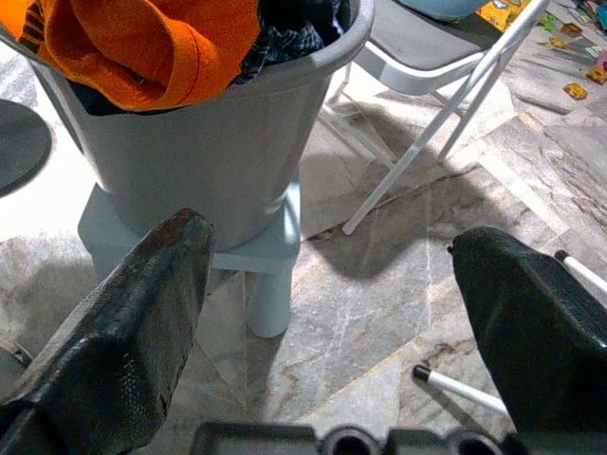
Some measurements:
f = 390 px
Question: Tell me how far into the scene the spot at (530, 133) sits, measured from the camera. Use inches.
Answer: 48.3 inches

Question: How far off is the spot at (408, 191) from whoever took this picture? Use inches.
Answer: 39.5 inches

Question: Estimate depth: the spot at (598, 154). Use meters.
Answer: 1.228 meters

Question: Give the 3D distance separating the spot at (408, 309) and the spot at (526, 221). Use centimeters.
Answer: 46.3 centimeters

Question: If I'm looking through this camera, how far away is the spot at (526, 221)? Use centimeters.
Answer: 102.2 centimeters

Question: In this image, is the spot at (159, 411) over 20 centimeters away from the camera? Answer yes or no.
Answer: no

